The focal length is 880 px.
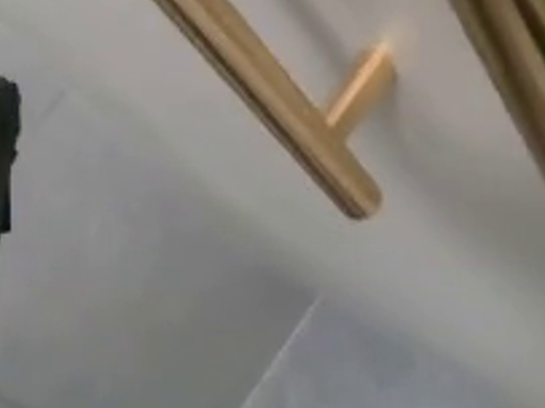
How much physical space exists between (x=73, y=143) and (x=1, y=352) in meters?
0.159

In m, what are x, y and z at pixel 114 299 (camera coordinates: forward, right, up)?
(0.666, -0.116, -0.070)

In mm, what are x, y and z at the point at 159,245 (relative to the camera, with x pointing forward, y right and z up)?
(671, -83, -31)

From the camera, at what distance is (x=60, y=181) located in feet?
1.936

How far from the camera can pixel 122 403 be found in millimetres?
722

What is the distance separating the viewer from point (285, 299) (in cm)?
79.9

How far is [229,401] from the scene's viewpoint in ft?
2.655

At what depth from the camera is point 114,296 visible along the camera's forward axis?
2.181 ft

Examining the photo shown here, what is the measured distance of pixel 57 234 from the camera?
0.608 m

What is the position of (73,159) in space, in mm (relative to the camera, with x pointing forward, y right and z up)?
(589, -131, 30)

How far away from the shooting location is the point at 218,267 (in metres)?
0.721

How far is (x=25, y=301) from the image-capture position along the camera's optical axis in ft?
2.028

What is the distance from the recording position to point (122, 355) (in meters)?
0.695
